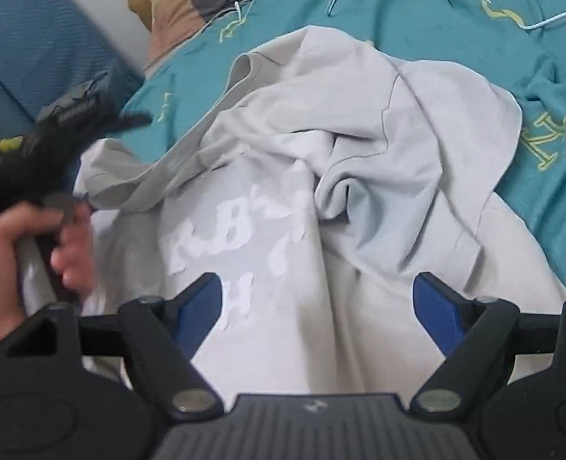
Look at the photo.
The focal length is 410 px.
[request] is there a pale grey T-shirt here
Return a boolean.
[reply] true
[request] What's the distance from my viewpoint to the spot at pixel 546,69, in millimetres?
[reply] From the viewpoint of this photo, the spot at pixel 546,69 is 268mm away.
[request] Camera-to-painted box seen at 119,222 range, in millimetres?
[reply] This photo doesn't show any painted box.
[request] Estimate depth: the spot at pixel 0,14. Answer in millimetres.
[reply] Measured from the camera, the spot at pixel 0,14 is 950mm away.
